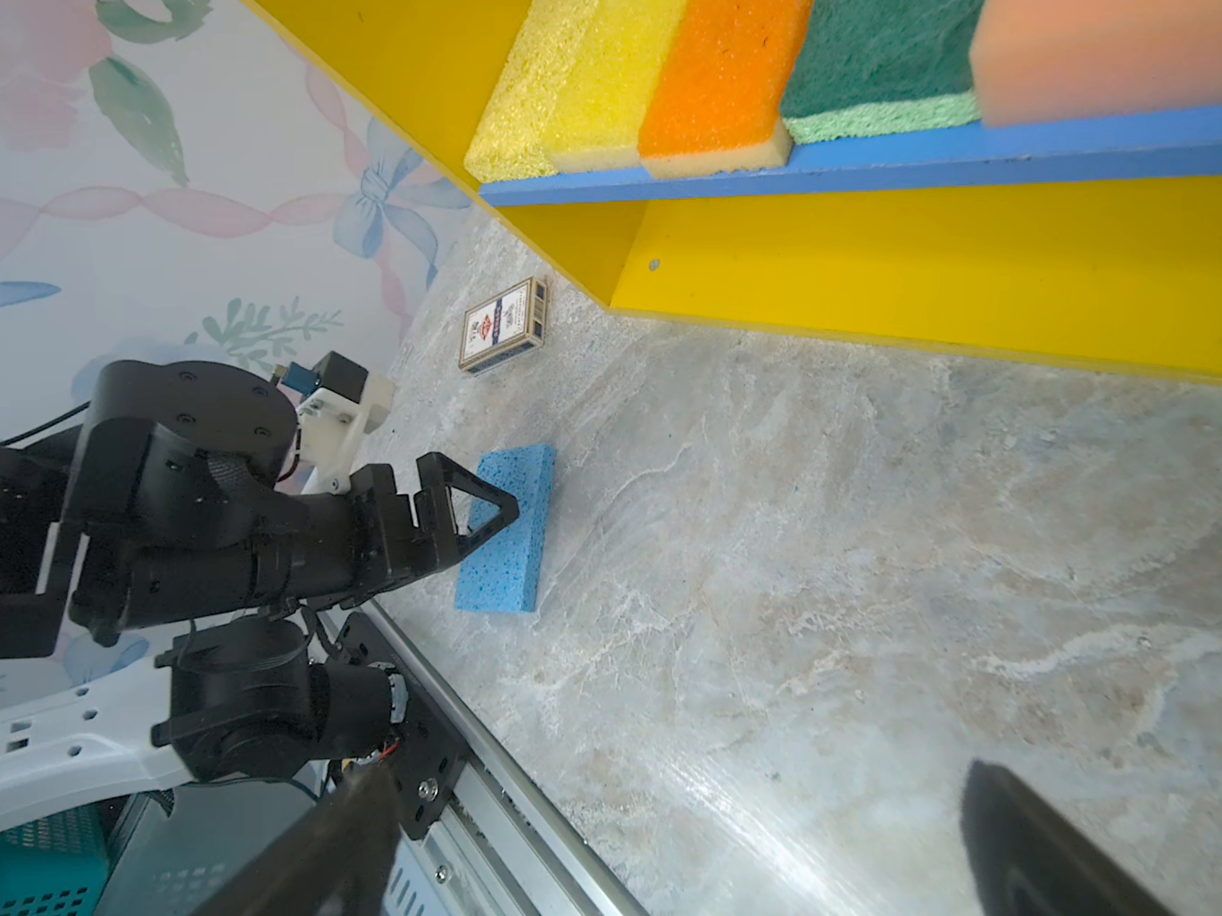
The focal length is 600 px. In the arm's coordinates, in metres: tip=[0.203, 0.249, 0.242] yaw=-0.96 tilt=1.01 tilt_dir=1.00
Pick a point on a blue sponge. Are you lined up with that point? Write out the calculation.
Blue sponge: at (501, 570)
Where the gripper would land if it went straight down: (938, 766)
Offset right in the picture ≈ -0.282 m
Offset up in the picture ≈ 0.123 m
Picture right, in the arm's axes = (cos(yaw), sin(yaw)) = (cos(-0.96), sin(-0.96)) = (0.574, -0.819)
Picture up, in the arm's axes = (-sin(yaw), cos(yaw)) = (0.819, 0.574)
Move = offset right × picture right + offset up × picture up = -0.282 × (0.574, -0.819) + 0.123 × (0.819, 0.574) = (-0.061, 0.302) m
Goal = tip + move = (0.203, 0.249) + (-0.061, 0.302) = (0.142, 0.551) m
Distance to move = √((-0.061)² + 0.302²) = 0.308 m
Lined up (within 0.02 m)? 0.308 ≥ 0.02, so no
